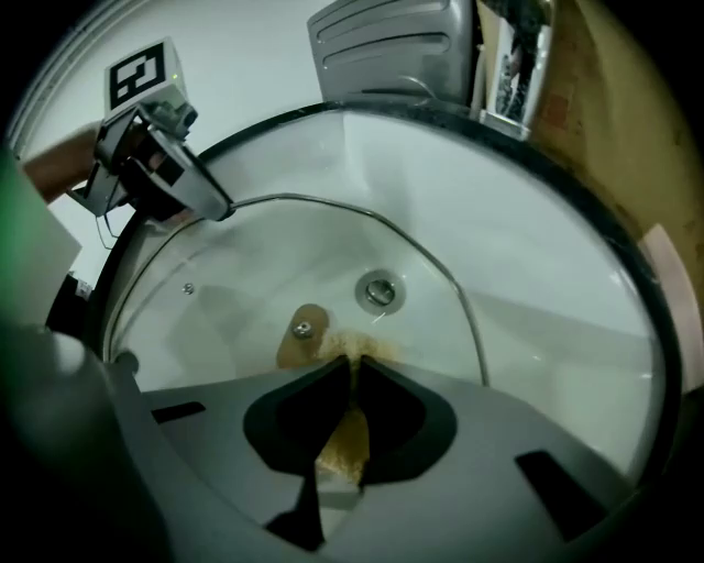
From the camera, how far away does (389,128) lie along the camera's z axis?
0.490ft

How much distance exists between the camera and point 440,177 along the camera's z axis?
135mm

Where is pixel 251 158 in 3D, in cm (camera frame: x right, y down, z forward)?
(-14.5, -16.8, 18.3)

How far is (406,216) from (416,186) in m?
0.041

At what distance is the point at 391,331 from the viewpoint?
16.6 cm

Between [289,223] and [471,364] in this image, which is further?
[289,223]

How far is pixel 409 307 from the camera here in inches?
6.91

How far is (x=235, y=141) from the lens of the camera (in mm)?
155

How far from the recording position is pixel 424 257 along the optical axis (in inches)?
7.73

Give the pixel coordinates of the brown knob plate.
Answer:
(299,329)

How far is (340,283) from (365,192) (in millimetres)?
148

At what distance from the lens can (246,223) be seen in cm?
19.9

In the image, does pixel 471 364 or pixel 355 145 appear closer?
pixel 471 364

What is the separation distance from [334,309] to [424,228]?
0.140 m

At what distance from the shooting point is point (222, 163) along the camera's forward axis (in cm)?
16.7

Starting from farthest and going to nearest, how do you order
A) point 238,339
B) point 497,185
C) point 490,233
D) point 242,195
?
1. point 242,195
2. point 238,339
3. point 490,233
4. point 497,185

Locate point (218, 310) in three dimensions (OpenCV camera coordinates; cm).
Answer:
(-14.8, 3.5, 15.0)
